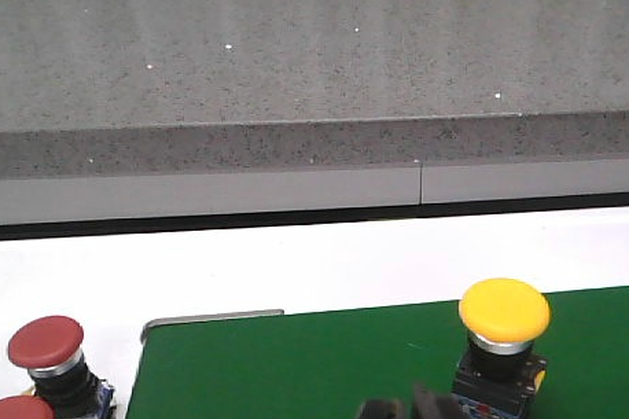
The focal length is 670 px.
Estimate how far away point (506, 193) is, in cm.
58.3
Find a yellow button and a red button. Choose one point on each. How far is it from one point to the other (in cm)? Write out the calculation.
Yellow button: pixel (503, 309), depth ≈ 28.8 cm
Red button: pixel (48, 341), depth ≈ 36.4 cm
Gap in the image plane ≈ 23.4 cm
Depth gap = 36.4 - 28.8 = 7.6 cm
Straight-line distance = √(gap in the image plane² + depth gap²) = √(23.4² + 7.6²) = 24.6 cm
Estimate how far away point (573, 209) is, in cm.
59.5
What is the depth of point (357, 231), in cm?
56.9
